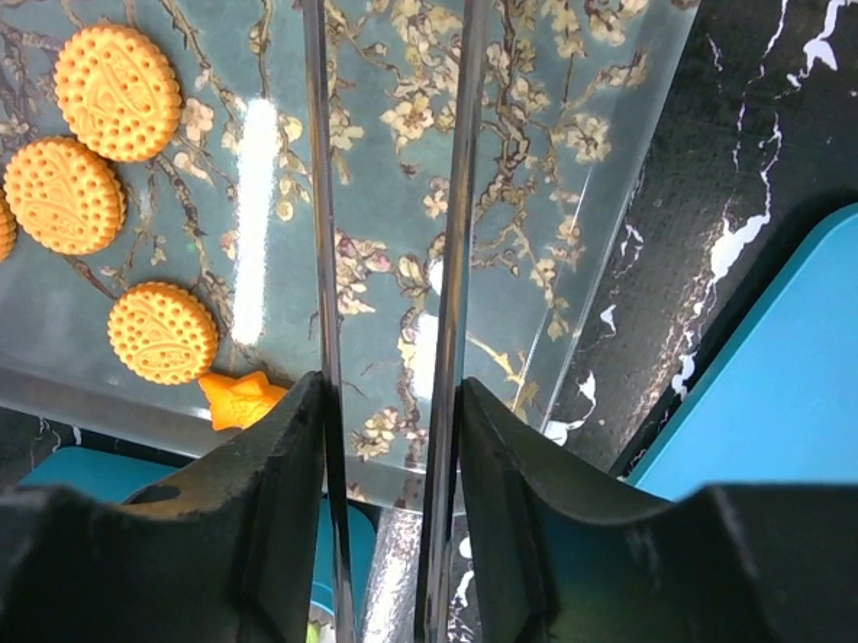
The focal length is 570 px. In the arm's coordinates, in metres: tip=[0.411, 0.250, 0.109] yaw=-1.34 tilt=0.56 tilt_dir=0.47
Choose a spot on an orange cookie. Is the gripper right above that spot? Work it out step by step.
Orange cookie: pixel (119, 96)
Where the gripper would land: (427, 287)
Error right in the picture: about -0.114 m
Error up in the picture: about 0.076 m
Picture right, in the arm's axes = (cos(yaw), sin(yaw)) = (cos(-1.34), sin(-1.34)) = (0.229, -0.973)
Picture up, in the arm's axes = (-sin(yaw), cos(yaw)) = (0.973, 0.229)
Move = error right * picture right + error up * picture up = -0.114 * (0.229, -0.973) + 0.076 * (0.973, 0.229) = (0.048, 0.128) m
Goal = tip + move = (0.411, 0.250) + (0.048, 0.128) = (0.459, 0.378) m
Distance to move = sqrt(0.048^2 + 0.128^2) = 0.137 m
Lined up (within 0.02 m)? 0.137 >= 0.02, so no
